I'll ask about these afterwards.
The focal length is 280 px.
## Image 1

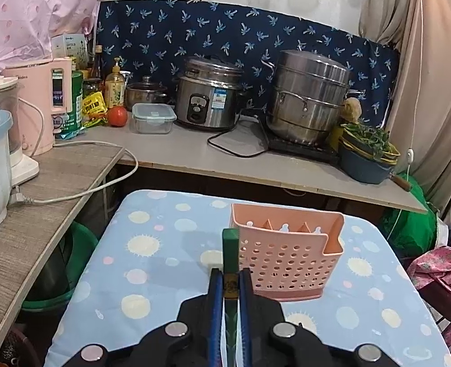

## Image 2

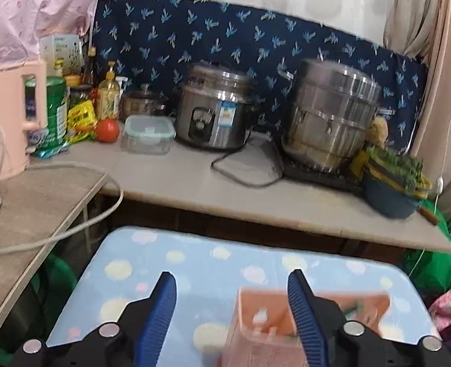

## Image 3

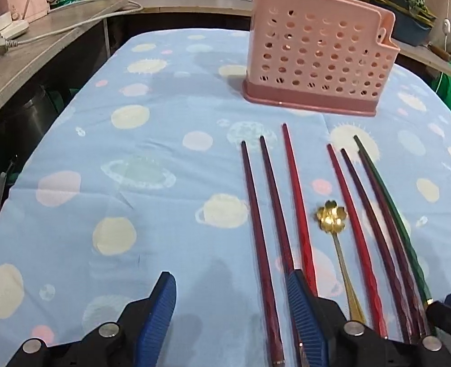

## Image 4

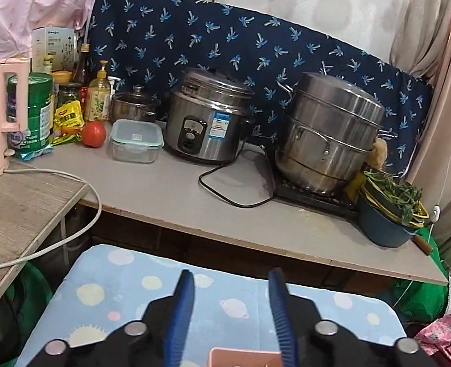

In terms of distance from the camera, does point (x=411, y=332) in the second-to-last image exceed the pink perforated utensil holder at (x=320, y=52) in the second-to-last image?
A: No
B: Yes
A
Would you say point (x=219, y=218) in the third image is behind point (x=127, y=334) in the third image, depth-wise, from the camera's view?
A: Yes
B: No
A
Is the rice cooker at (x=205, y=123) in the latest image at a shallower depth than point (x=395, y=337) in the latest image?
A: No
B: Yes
A
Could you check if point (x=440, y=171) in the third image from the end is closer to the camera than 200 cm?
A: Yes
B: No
A
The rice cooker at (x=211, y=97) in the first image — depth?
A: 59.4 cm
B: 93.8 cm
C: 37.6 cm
B
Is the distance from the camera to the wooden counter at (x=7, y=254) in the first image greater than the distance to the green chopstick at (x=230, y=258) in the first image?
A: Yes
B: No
A
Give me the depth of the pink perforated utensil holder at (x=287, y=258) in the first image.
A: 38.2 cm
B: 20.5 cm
A
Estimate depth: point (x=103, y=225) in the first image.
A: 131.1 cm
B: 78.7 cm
B
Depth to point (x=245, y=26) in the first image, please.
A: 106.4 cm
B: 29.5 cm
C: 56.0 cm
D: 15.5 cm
A
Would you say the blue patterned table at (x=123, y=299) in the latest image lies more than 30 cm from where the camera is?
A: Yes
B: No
A
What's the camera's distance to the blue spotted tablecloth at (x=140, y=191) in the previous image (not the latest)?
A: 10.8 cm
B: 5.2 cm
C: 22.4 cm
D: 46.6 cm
C
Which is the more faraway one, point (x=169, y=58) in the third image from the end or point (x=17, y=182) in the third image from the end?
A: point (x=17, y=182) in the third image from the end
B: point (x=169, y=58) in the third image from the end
B
